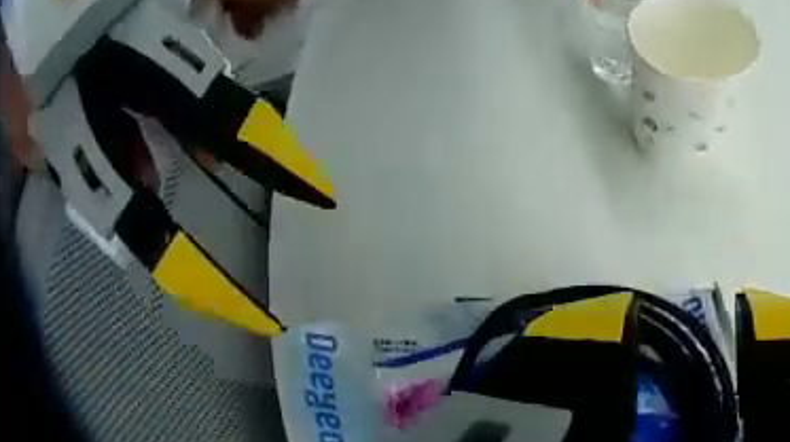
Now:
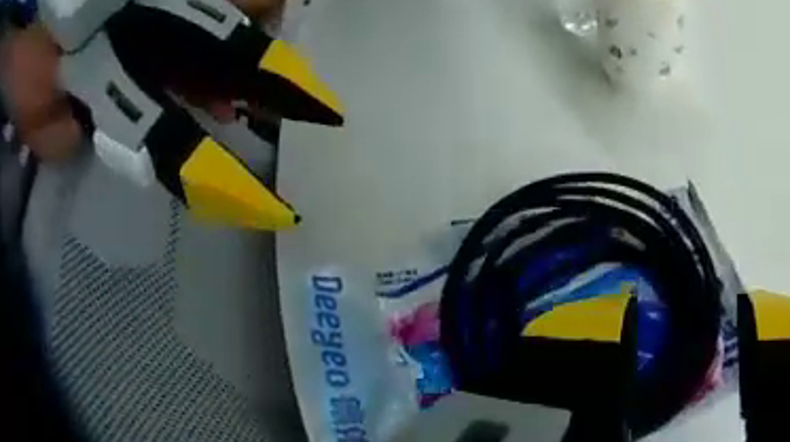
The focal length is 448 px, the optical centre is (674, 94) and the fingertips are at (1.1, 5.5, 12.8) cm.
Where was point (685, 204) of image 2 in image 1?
[708, 309]
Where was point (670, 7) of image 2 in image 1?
[718, 90]
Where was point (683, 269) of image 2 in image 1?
[699, 383]
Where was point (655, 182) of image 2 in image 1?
[679, 291]
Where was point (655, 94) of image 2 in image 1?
[689, 168]
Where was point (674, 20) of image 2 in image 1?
[721, 101]
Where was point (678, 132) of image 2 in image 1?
[710, 213]
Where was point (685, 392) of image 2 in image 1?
out of view
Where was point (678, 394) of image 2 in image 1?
out of view
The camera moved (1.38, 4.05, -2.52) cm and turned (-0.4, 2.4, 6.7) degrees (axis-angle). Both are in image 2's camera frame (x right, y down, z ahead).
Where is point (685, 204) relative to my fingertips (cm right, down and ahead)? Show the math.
In image 1: (708, 309)
Lens distortion: too large to triangulate
Depth ≈ 20.7 cm
Right of the camera = (x - centre x) * depth / focal length = (685 - 674) * 20.7 / 448 = 0.5 cm
Down from the camera = (y - centre y) * depth / focal length = (204 - 94) * 20.7 / 448 = 5.1 cm
Offset = (right, down, depth) - fingertips = (0.5, 5.1, 20.7) - (1.1, 5.5, 12.8) = (-0.6, -0.4, 7.9) cm
Between the fingers? no
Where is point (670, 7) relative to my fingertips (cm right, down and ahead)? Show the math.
In image 1: (718, 90)
Lens distortion: small
Without the rotation = (718, 90) rotated by (0.4, -2.4, -6.7) degrees = (698, 83)
Disparity in y = 83 - 7 = 76 px
Pixels from centre = 83 - 94 = -11 px
Depth = (focal length * move down - pixels from centre * move ahead) / disparity = (448 * 4.05 - (-11) * (-2.52)) / 76 = (1814.4 - 27.72) / 76 = 1786.68 / 76 = 23.5 cm
Right of the camera = (x - centre x) * depth / focal length = (670 - 674) * 23.5 / 448 = -0.2 cm
Down from the camera = (y - centre y) * depth / focal length = (7 - 94) * 23.5 / 448 = -4.6 cm
Offset = (right, down, depth) - fingertips = (-0.2, -4.6, 23.5) - (1.1, 5.5, 12.8) = (-1.3, -10.1, 10.7) cm
Between the fingers? no
